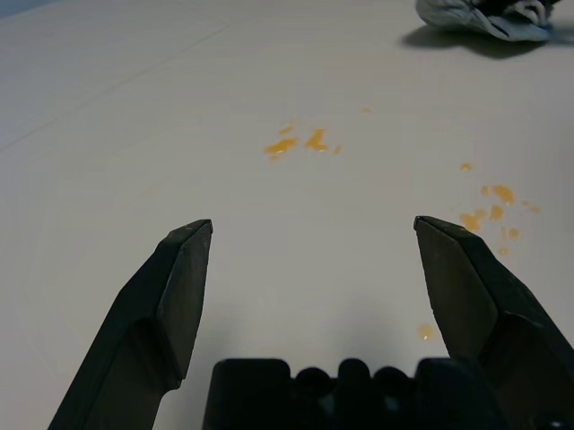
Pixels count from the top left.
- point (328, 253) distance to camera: 230 millimeters
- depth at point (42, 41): 566 millimeters
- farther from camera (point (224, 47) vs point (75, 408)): point (224, 47)
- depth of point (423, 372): 61 millimeters
